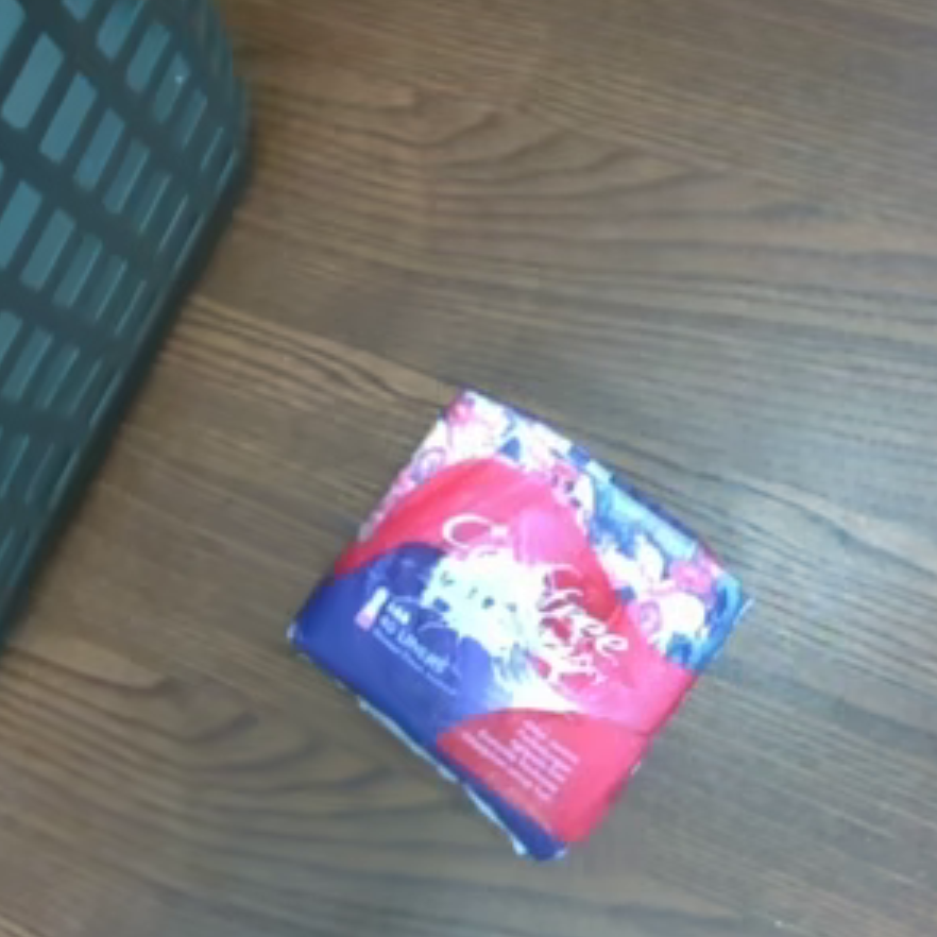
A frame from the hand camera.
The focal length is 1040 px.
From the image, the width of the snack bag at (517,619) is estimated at 0.128 m.
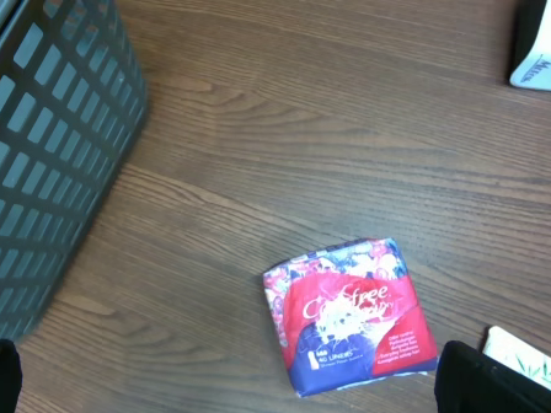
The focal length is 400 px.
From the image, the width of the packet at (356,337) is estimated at 0.128 m.
